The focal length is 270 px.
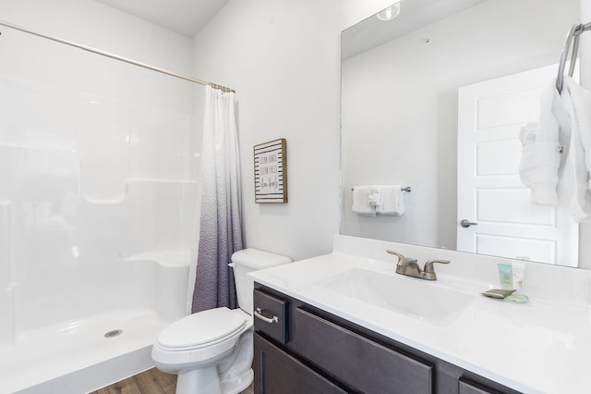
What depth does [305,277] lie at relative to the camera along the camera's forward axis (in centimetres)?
102

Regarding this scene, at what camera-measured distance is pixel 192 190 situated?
8.43 ft

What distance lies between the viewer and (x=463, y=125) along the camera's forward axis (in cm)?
101

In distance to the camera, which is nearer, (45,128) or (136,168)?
(45,128)

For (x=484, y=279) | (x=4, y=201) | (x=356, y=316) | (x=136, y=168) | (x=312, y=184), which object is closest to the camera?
(x=356, y=316)

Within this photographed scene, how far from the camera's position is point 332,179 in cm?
140

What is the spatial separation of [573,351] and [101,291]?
2645 mm

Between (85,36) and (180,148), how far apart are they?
43.1 inches

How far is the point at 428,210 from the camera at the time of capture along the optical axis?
110 centimetres

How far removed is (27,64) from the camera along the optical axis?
6.28ft

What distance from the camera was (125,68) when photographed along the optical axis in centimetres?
232

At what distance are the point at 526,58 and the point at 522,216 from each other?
1.67 ft

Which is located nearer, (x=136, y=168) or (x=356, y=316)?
(x=356, y=316)

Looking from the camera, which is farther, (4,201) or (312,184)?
(4,201)

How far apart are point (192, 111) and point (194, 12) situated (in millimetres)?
843

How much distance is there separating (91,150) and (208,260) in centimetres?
131

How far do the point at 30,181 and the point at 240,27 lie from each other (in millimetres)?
1842

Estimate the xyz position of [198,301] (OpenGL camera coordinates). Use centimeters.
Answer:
(-66, -71, -182)

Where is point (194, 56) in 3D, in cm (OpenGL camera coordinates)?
(-102, 141, -272)

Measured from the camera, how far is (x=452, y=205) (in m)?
1.04

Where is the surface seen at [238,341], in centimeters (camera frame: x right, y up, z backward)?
(-34, -85, -159)

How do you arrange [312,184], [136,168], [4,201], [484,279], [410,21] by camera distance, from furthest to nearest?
[136,168] > [4,201] > [312,184] > [410,21] > [484,279]

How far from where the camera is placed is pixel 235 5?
2.10m
